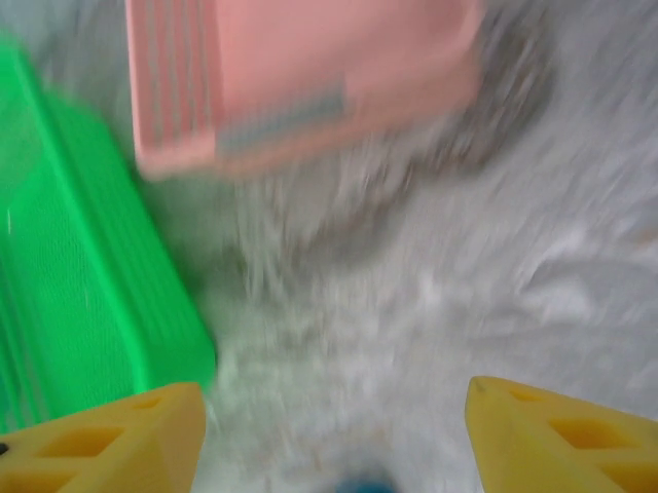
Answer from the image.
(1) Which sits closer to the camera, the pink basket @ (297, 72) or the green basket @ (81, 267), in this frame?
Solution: the pink basket
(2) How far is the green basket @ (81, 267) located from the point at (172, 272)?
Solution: 5.5 inches
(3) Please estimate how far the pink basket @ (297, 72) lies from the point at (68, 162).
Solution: 6.7 inches
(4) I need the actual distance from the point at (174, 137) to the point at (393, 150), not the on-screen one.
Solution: 6.3 inches
